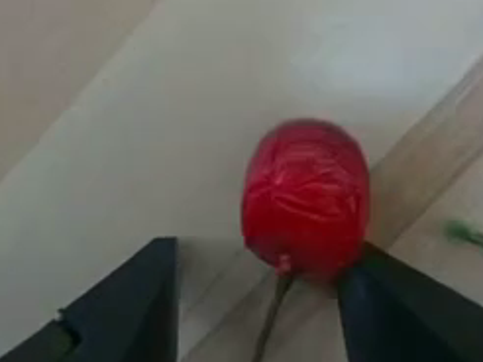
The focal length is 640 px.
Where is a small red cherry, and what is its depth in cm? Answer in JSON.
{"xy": [309, 195], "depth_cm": 9.3}
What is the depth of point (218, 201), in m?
0.109
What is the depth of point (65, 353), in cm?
6.6
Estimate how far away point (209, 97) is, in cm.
10.5
